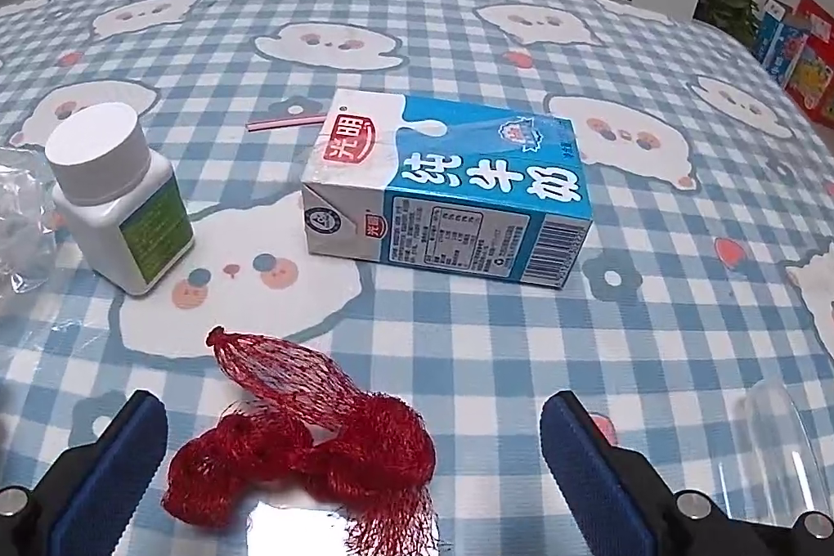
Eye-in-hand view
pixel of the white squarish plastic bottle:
(119, 195)
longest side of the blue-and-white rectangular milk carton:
10.7 cm
